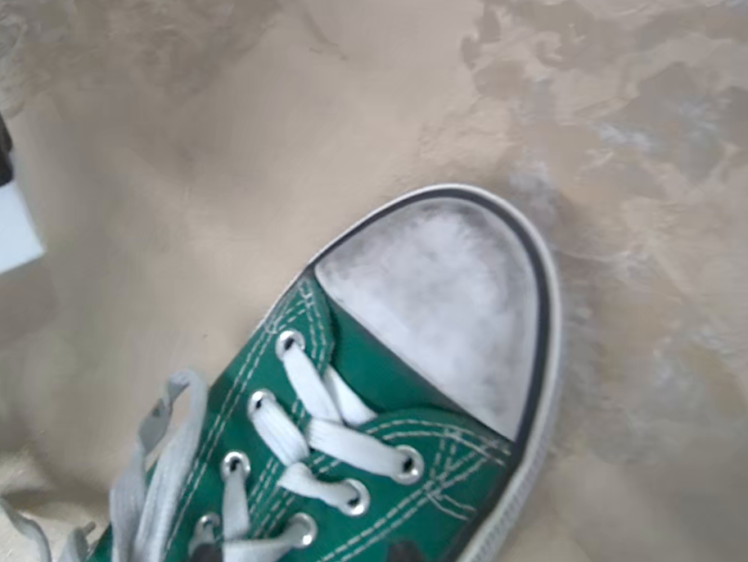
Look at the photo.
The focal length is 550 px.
Pulling a blind down over this picture from the top, which disappears first: the scuffed white toe cap at column 440, row 274 or the shoe at column 364, row 433? -> the scuffed white toe cap
Once the picture is rotated 180 degrees, which would have the smaller top-origin y pixel value, the shoe at column 364, row 433 or the scuffed white toe cap at column 440, row 274? -> the shoe
